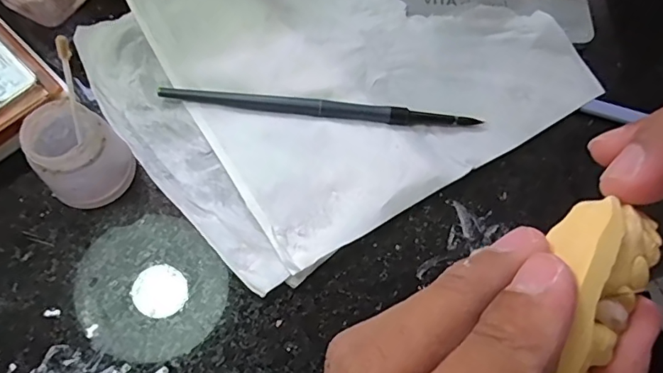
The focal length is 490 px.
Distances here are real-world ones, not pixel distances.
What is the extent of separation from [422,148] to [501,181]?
4.3 centimetres

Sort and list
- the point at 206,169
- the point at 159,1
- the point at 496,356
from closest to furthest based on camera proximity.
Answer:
the point at 496,356 < the point at 206,169 < the point at 159,1

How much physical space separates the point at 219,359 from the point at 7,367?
0.087 metres

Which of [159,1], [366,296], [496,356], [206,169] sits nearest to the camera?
[496,356]

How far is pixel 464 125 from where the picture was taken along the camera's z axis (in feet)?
0.844

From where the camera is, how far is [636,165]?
11.4 centimetres

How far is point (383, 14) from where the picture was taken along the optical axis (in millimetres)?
281

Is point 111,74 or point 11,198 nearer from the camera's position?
point 11,198

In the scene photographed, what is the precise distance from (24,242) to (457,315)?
20.9 centimetres

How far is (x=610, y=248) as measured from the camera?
10.2cm

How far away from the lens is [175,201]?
23.3 cm

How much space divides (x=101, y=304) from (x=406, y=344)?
0.169 metres

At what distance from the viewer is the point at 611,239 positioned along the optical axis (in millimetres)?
103

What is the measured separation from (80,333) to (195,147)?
0.328 feet

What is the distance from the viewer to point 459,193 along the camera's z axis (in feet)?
0.801

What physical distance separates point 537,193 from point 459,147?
0.045 m

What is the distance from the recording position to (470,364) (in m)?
0.086

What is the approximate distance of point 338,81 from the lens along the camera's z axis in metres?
0.264

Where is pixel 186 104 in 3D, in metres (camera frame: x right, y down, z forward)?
(-0.076, -0.043, 0.257)

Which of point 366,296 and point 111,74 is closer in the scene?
point 366,296

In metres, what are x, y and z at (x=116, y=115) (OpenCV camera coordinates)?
(-0.111, -0.037, 0.253)

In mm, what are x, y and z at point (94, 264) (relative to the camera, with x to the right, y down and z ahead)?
(-108, 36, 223)
